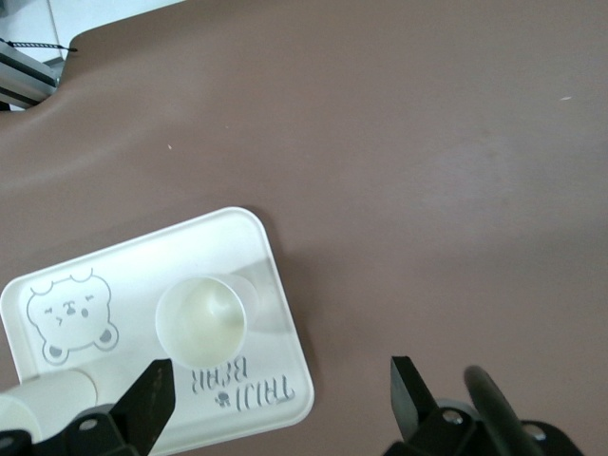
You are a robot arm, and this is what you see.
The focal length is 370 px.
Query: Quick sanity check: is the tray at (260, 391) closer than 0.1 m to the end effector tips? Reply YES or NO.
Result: NO
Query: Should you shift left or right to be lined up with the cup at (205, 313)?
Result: I'm going with left.
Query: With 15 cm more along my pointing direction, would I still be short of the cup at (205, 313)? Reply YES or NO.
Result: YES
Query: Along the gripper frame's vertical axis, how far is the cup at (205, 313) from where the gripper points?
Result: The gripper should go 0.050 m down.
